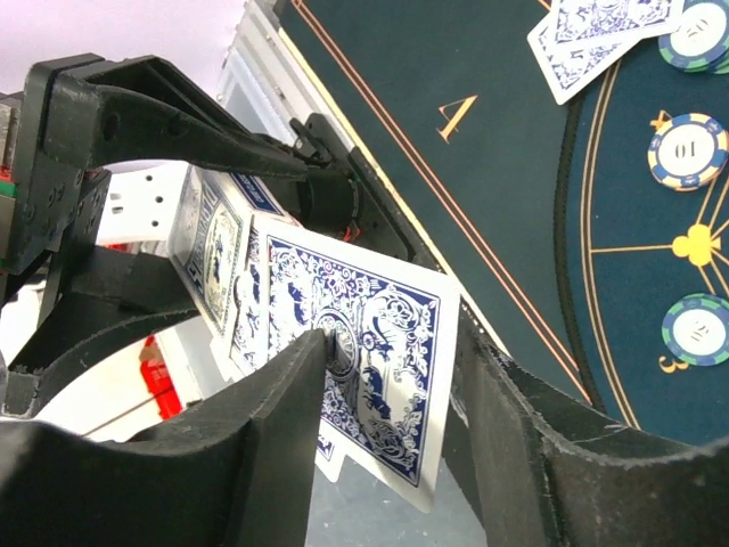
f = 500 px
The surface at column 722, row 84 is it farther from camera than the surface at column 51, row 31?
No
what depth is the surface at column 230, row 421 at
8.1 cm or so.
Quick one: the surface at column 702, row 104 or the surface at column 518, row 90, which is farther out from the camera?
the surface at column 518, row 90
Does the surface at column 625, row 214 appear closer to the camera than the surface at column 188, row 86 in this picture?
No
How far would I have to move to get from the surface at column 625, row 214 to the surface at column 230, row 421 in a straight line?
approx 29.9 cm
